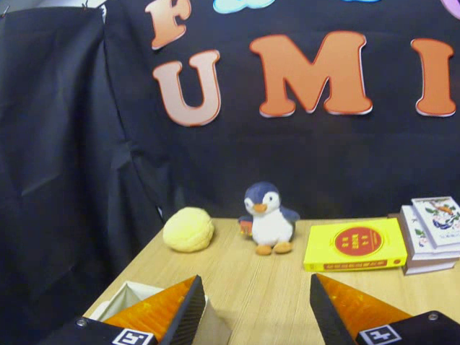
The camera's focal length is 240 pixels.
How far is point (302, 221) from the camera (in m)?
0.787
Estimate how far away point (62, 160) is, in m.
0.742
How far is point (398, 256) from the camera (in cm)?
46.8
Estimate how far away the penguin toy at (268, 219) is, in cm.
70.4
